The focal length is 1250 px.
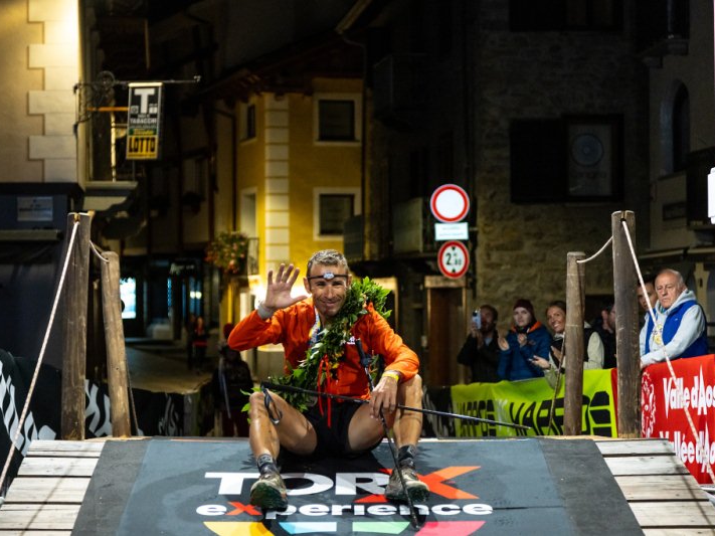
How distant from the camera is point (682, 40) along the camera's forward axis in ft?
71.7

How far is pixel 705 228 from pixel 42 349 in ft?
48.7

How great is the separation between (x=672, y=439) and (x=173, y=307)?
45337 millimetres

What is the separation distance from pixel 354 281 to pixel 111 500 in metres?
1.95

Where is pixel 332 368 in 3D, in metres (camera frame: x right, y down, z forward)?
(-0.14, 0.57, 7.12)

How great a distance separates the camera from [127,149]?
70.1ft

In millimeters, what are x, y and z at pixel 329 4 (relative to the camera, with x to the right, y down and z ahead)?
(-878, -8217, 38993)

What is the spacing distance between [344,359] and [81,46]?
14.6 m

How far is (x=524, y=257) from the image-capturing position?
2504 cm

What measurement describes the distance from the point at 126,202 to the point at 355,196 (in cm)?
1658

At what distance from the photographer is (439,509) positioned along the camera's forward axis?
6571mm

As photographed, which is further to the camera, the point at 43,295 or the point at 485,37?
the point at 485,37

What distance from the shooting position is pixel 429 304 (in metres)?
27.7

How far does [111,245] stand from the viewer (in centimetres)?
3755

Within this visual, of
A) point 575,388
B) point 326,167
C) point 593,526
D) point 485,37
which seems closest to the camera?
point 593,526

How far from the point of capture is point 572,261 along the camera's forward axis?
8681 mm

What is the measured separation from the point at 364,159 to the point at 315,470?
28209 millimetres

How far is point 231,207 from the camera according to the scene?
41.1m

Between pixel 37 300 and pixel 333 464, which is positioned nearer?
pixel 333 464

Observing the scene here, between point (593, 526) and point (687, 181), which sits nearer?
point (593, 526)

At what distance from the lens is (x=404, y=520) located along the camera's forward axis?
6476 mm

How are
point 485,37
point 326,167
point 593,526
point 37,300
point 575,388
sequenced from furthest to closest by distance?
1. point 326,167
2. point 485,37
3. point 37,300
4. point 575,388
5. point 593,526

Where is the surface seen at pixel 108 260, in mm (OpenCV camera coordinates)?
(-1711, -48, 8560)
